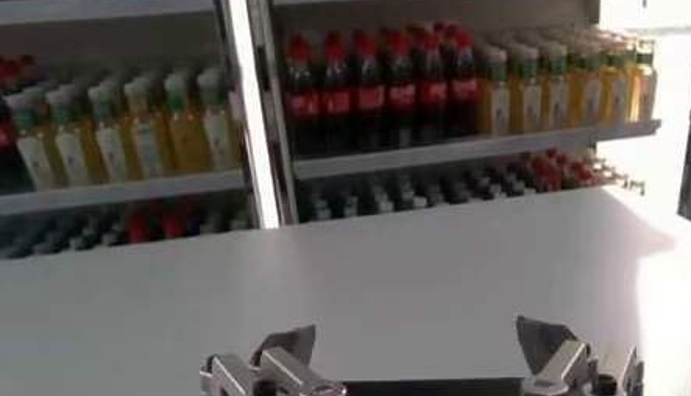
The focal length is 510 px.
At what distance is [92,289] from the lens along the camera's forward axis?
528 millimetres

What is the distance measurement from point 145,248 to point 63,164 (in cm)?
64.9

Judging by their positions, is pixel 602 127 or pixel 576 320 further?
pixel 602 127

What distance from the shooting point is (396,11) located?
139.6 centimetres

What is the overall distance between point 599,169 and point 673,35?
788 millimetres

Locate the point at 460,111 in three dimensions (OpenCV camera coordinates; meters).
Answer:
(0.264, -0.196, 1.148)

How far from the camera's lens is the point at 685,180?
110.5 centimetres

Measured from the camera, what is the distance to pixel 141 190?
1.118m

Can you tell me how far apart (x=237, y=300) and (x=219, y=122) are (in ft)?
2.304

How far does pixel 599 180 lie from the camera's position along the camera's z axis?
3.975 feet

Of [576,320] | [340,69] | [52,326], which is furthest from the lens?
[340,69]

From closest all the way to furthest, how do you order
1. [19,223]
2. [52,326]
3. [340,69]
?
[52,326], [340,69], [19,223]

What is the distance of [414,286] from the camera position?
1.532ft

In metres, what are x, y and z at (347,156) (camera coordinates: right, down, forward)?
(0.007, -0.089, 1.130)

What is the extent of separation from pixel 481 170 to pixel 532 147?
0.264m

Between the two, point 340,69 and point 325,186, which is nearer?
point 340,69

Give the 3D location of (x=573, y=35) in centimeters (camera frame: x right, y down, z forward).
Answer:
(56.5, -40.4, 122.2)

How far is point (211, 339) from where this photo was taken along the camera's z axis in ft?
1.389

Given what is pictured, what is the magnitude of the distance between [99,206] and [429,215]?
1064 mm

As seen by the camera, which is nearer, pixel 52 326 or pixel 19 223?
pixel 52 326

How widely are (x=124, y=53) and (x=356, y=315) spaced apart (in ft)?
3.948

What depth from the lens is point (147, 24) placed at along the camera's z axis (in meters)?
1.363

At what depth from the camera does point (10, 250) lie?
1.228m
